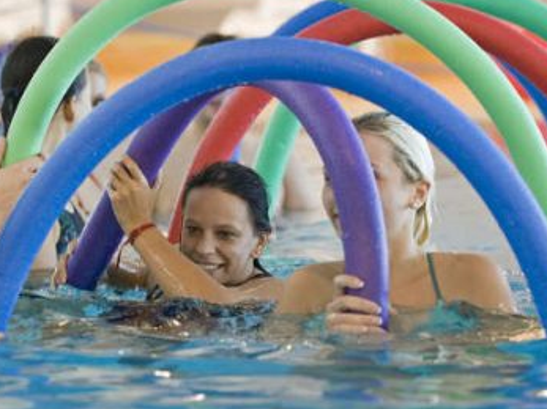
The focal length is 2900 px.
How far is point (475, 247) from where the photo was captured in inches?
479

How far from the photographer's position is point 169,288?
8.46 m

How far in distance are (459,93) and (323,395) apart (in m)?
17.3

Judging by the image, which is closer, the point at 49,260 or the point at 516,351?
the point at 516,351

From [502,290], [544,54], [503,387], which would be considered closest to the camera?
[503,387]

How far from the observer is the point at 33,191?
7212 mm

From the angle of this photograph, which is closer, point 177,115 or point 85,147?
point 85,147

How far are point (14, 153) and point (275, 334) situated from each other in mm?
1020

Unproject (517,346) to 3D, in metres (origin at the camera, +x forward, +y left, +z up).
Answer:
(7.50, -0.63, -0.37)

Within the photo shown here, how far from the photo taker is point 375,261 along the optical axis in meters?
7.45

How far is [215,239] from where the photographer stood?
28.9 ft

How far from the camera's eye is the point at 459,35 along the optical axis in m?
7.62

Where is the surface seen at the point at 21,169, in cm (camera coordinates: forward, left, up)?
(820, 71, 10)

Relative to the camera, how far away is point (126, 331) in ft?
26.6

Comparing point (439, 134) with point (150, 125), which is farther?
point (150, 125)

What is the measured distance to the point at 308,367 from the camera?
23.6 ft

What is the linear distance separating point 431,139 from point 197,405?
0.97m

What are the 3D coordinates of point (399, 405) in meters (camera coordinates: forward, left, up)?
(6.57, -0.29, -0.45)

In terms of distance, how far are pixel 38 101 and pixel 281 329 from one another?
3.22 ft

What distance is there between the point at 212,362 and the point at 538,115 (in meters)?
13.7

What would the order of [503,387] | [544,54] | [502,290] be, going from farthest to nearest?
[544,54] > [502,290] > [503,387]

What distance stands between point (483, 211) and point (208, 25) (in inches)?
516

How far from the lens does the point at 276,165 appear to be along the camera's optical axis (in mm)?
10650
